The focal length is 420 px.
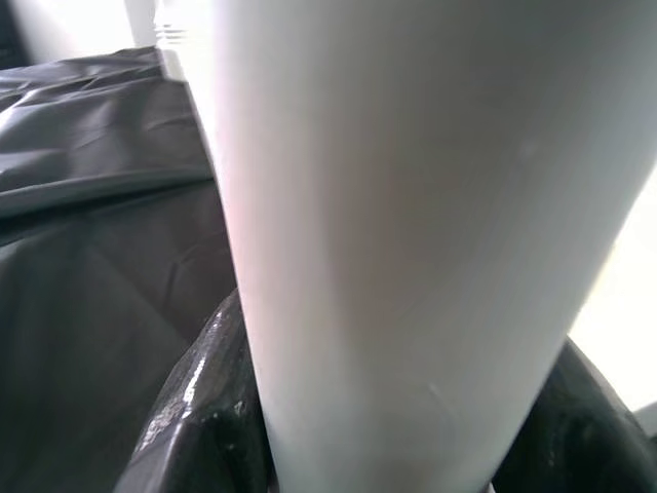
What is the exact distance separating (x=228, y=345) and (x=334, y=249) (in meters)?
0.025

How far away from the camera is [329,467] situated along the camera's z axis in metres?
0.058

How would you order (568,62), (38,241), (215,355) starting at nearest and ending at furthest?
(568,62), (215,355), (38,241)

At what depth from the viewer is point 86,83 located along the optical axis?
43.4cm

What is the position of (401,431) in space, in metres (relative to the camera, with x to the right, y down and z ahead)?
(0.010, 0.025, 0.054)

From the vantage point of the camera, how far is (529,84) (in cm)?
4.3

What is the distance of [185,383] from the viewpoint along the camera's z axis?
6.0 centimetres

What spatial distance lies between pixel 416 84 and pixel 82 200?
247 mm

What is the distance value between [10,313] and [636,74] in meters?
0.226

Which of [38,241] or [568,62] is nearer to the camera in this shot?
[568,62]

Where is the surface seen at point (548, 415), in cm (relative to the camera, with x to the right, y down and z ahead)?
(3.0, 2.4, 5.7)

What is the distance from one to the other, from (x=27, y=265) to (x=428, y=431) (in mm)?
216

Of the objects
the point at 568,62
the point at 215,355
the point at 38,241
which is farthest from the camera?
the point at 38,241

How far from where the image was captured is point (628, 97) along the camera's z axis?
0.043 m

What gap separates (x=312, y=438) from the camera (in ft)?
0.188

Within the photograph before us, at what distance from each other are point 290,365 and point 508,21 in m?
0.046

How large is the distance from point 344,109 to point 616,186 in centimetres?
3.4

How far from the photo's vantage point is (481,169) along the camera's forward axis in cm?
4.6

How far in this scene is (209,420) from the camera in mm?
55

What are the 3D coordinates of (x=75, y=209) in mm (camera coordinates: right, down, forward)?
(-144, -19, 236)

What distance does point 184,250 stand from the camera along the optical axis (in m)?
0.223

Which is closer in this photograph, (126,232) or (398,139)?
(398,139)

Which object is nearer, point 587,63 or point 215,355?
point 587,63
